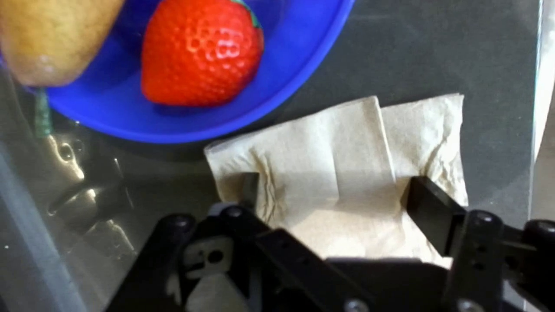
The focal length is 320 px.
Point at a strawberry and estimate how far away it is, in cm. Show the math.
Position in the image: (203, 46)
Endpoints: (142, 53), (262, 53)
Apparent span = 262 - 142 = 120 px
Physical span ≈ 4.2 cm
Depth = focal length · physical span / apparent span = 320 · 4.2 / 120 = 11.2 cm
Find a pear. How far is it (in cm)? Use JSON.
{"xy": [54, 30], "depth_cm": 9.5}
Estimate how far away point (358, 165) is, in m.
0.16
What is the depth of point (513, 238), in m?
0.11
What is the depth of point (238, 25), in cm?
10.7
